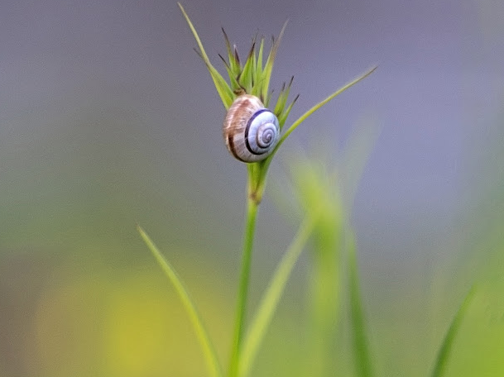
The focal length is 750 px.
Operator: Could you estimate how far the snail shell is from the camera? Give it in cm. No need to be exact. Leave out the unit.
Robot: 16
Operator: What's the camera depth reading for the narrow grass blade at pixel (271, 298)? Give it in cm. No need to be exact. Leave out the unit.
Robot: 16
Operator: 3 centimeters: is the snail shell wider than that?
Robot: no
